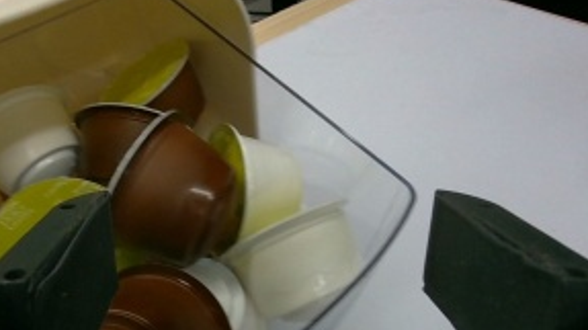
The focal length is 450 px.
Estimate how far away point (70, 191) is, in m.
0.163
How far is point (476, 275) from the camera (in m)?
0.081
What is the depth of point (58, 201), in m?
0.159
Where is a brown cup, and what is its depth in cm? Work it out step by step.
Location: (177, 220)
Edges: (135, 247), (218, 153)
Apparent span = sqrt((218 - 135)^2 + (247 - 153)^2) = 125 px
Physical span: about 4.0 cm
Distance from the camera = focal length * physical span / apparent span = 450 * 4.0 / 125 = 14.4 cm
